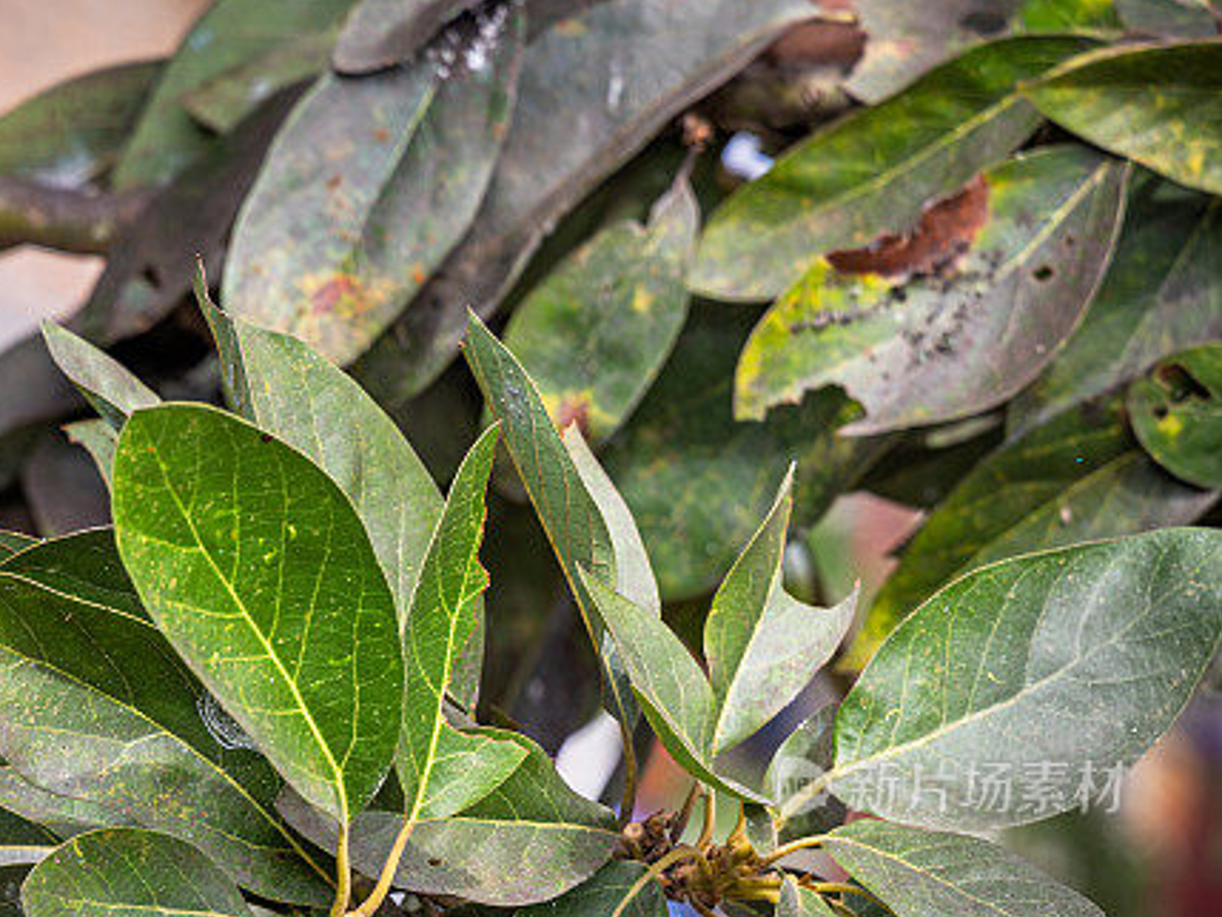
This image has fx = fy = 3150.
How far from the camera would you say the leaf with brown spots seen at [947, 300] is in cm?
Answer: 94.5 centimetres.
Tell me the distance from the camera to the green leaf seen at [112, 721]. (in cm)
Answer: 75.6 centimetres.
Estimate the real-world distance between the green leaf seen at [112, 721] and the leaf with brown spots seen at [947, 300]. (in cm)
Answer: 32.5 centimetres.
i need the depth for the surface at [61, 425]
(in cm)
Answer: 103.3 centimetres.
